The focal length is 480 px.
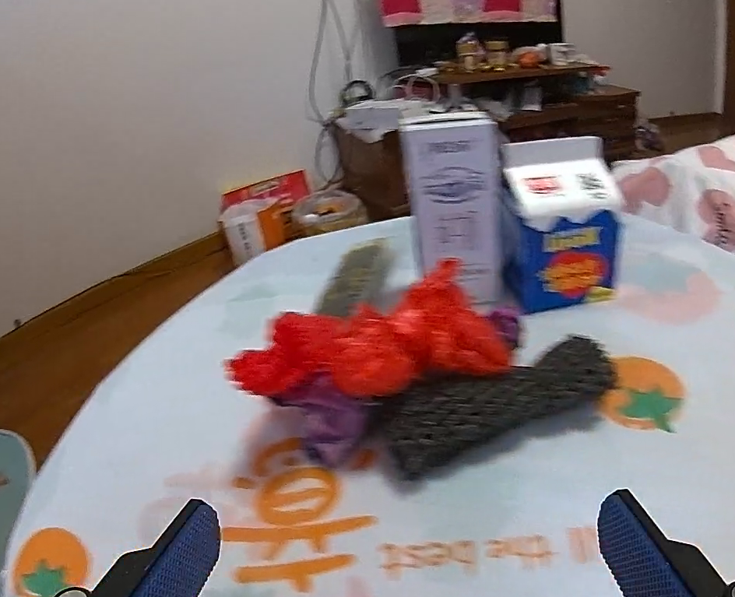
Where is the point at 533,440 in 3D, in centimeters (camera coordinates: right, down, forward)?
(8.5, 7.1, 22.7)

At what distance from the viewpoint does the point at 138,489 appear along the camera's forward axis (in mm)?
238

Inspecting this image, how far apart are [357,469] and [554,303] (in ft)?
0.581

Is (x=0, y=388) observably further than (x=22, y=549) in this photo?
Yes

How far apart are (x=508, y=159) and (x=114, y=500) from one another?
318 millimetres

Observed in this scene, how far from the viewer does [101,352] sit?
1570 millimetres

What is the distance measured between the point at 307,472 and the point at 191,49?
1.885m

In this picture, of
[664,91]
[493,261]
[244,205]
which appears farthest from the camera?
[664,91]

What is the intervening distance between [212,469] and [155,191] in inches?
73.13

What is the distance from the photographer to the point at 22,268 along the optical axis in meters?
1.683

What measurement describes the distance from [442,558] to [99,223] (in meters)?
2.020

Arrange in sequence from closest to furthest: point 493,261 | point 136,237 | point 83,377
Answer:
point 493,261
point 83,377
point 136,237

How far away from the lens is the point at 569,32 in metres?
2.214

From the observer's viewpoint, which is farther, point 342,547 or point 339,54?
point 339,54

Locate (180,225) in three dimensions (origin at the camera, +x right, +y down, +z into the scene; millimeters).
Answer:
(-803, -331, 1949)

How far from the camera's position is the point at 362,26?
72.93 inches

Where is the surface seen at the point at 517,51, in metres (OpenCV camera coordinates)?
(0.615, -1.091, 1.818)

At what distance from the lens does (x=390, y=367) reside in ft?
0.691

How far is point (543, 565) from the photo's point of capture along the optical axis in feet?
0.556

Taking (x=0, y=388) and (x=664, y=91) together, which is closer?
(x=0, y=388)

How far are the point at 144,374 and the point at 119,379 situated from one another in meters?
0.024

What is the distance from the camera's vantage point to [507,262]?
1.060ft

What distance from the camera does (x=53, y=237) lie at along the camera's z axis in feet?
5.590
